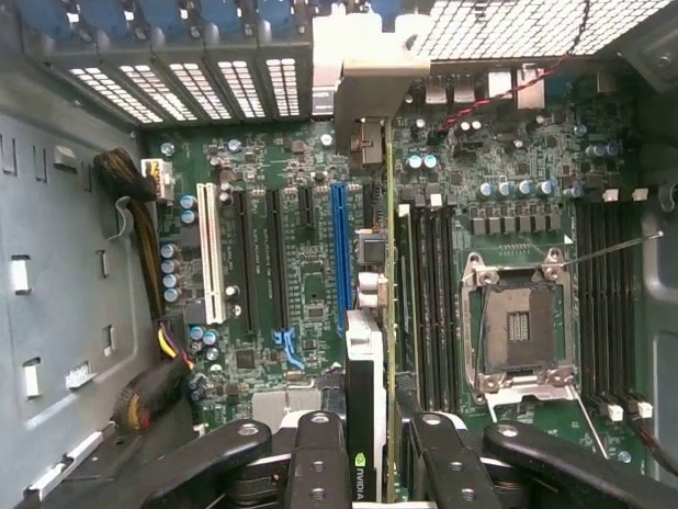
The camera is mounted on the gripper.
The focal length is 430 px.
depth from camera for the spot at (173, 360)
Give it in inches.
8.7 inches
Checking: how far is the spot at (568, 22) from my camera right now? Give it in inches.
8.1 inches
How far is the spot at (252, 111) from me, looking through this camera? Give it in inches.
9.8 inches
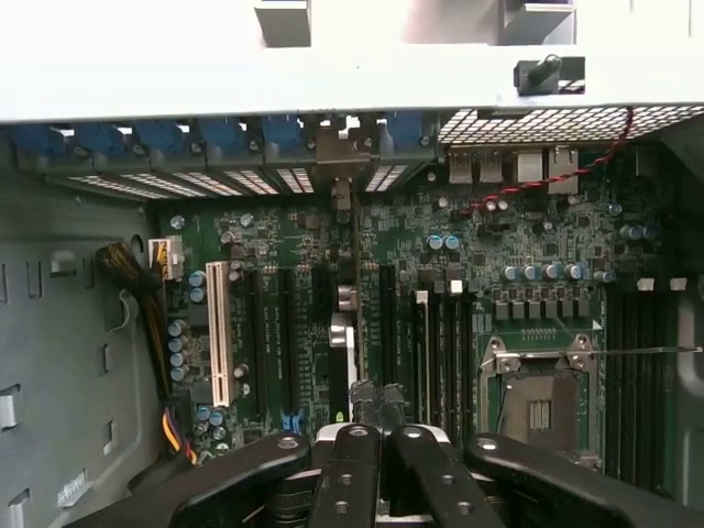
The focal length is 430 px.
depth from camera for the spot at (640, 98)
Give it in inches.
4.5 inches
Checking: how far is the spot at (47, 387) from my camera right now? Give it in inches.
6.5 inches
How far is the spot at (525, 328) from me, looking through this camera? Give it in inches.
10.6 inches
